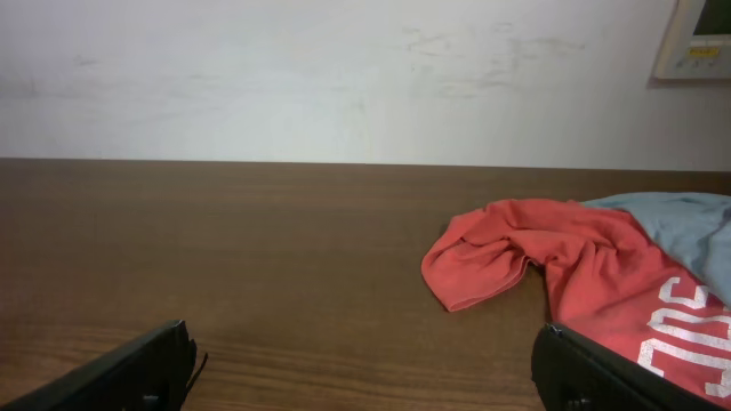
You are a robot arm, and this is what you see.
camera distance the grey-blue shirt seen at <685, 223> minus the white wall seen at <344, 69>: -9.2 inches
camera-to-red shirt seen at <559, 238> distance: 14.4 inches
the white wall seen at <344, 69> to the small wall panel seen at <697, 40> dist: 18.9 inches
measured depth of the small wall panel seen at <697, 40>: 19.3 inches
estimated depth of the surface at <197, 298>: 14.0 inches
